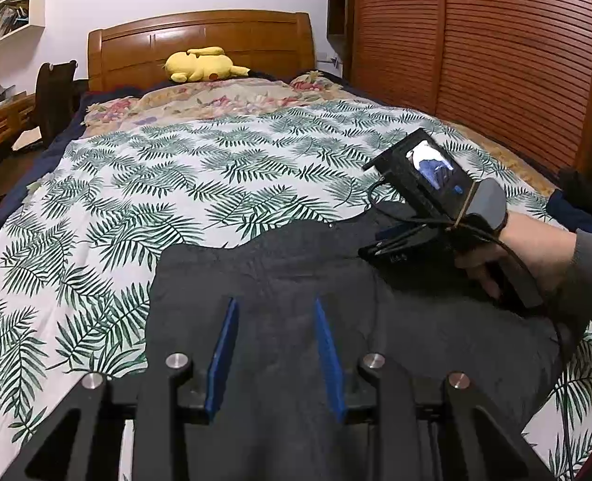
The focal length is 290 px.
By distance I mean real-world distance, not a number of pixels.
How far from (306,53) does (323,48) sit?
213 mm

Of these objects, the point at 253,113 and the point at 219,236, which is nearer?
the point at 219,236

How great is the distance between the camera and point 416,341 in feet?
0.78

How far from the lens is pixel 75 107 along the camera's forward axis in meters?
1.05

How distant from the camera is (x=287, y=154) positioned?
641 millimetres

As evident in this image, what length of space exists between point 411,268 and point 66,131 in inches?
51.54

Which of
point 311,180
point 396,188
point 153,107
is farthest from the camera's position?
point 153,107

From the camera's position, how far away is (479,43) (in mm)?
700

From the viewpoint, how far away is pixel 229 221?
0.42m

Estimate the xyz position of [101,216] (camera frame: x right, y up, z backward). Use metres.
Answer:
(-0.325, 0.039, -0.403)

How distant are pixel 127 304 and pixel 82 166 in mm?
552

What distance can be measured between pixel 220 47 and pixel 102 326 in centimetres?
174.2

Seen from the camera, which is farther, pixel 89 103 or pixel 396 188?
pixel 89 103

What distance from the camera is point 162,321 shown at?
0.798ft

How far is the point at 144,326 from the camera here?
0.812 feet

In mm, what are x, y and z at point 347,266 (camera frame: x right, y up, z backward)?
(56, -28, -308)

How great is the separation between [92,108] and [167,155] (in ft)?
3.08

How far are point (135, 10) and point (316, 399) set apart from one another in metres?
2.05

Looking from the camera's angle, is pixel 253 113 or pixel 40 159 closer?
pixel 40 159

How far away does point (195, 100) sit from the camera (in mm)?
1199

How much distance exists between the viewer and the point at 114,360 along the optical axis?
0.21 m

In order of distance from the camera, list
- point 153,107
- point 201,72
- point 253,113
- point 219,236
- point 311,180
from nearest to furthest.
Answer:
point 219,236
point 311,180
point 253,113
point 153,107
point 201,72

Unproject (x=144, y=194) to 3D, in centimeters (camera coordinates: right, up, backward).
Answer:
(-27.2, 8.2, -46.3)
